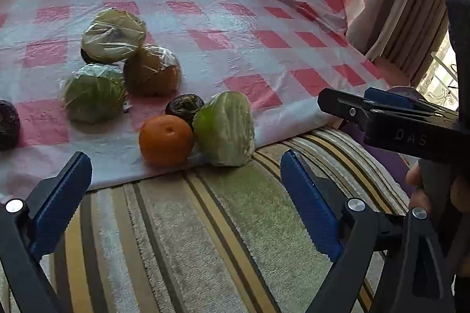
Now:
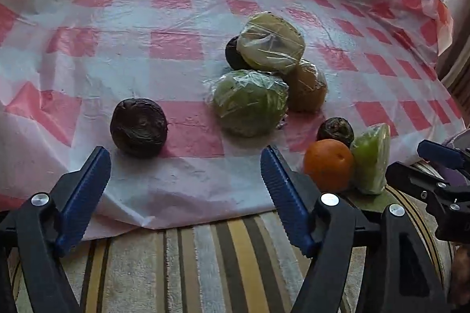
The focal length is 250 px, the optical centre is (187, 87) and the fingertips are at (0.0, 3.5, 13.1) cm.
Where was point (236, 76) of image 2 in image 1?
[75, 71]
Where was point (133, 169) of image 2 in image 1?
out of view
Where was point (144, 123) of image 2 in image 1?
[0, 120]
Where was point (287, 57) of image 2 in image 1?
[126, 45]
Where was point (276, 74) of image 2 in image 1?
[119, 63]
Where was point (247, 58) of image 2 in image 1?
[90, 53]
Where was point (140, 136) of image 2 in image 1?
out of view
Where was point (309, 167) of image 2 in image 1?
[143, 143]
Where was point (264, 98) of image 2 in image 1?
[94, 86]
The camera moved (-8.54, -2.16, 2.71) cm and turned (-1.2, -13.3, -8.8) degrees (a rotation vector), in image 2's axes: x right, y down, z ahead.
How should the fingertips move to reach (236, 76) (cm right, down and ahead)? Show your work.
Same point in image 1: (75, 71)
Lens distortion: too large to triangulate
Depth ≈ 19.5 cm
Right of the camera = (x - centre x) · depth / focal length = (236 - 187) · 19.5 / 250 = 3.8 cm
Down from the camera = (y - centre y) · depth / focal length = (76 - 87) · 19.5 / 250 = -0.9 cm
Offset = (right, down, depth) - fingertips = (3.8, -0.9, 19.5) - (0.0, 3.5, 13.1) = (3.8, -4.4, 6.4) cm
Between the fingers? no
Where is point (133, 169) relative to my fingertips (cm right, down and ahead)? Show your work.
Same point in image 1: out of view, so can't triangulate
Depth ≈ 16.0 cm
Right of the camera ≈ -3.6 cm
Down from the camera ≈ 5.6 cm
Offset = (right, down, depth) - fingertips = (-3.6, 5.6, 16.0) - (0.0, 3.5, 13.1) = (-3.6, 2.1, 2.9) cm
Between the fingers? no
